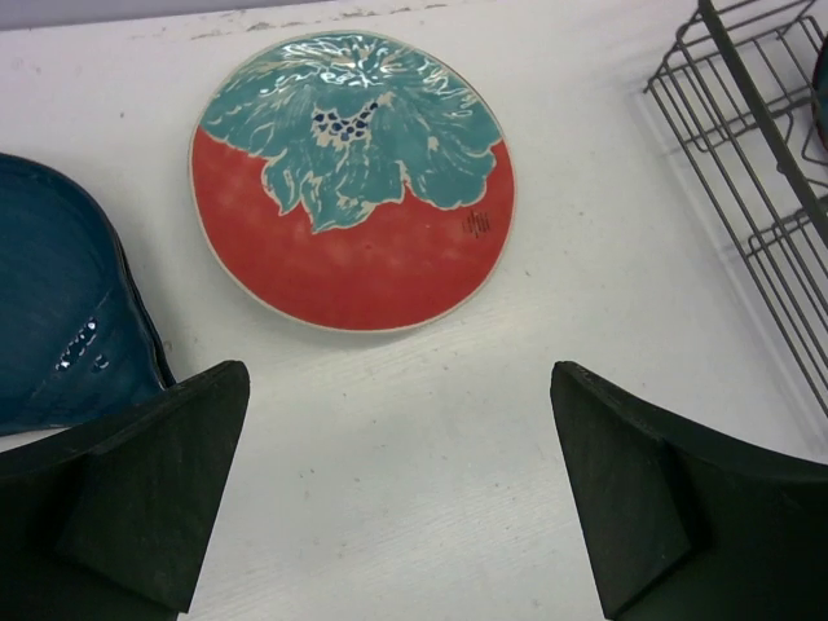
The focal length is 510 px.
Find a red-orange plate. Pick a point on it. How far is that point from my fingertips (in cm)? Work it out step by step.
Where the fingertips would meet: at (397, 373), depth ≈ 14.9 cm
Red-orange plate: at (352, 181), depth ≈ 34.3 cm
Ahead = object depth - fingertip depth = 34.3 - 14.9 = 19.4 cm
Right of the fingertips ≈ -3.8 cm
Down from the fingertips ≈ -10.8 cm
Straight-line distance = √(ahead² + right² + down²) = √(19.4² + (-3.8)² + (-10.8)²) = 22.5 cm
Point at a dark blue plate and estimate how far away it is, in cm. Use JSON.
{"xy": [52, 312], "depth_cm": 29.6}
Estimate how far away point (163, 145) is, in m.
0.35
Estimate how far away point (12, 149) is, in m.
0.33
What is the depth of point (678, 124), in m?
0.45
